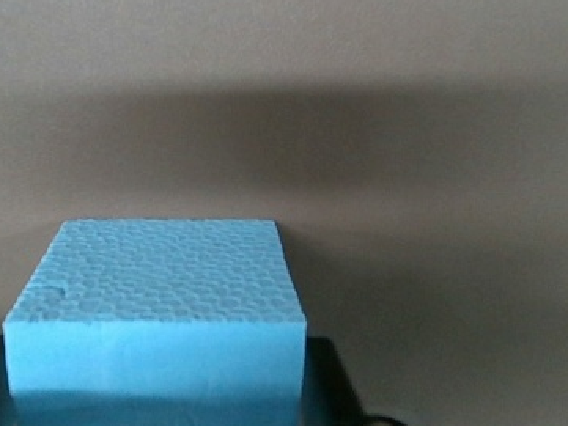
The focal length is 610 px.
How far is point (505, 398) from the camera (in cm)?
19.1
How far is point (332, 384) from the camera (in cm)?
12.9
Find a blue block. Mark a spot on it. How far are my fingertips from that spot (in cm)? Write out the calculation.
Where the fingertips would meet: at (160, 359), depth ≈ 16.4 cm
Blue block: at (156, 330), depth ≈ 12.1 cm
Ahead = object depth − fingertip depth = 12.1 − 16.4 = -4.3 cm
Right of the fingertips ≈ 0.2 cm
Down from the fingertips ≈ -2.2 cm
Straight-line distance = √(ahead² + right² + down²) = √((-4.3)² + 0.2² + (-2.2)²) = 4.8 cm
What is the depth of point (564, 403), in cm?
19.2
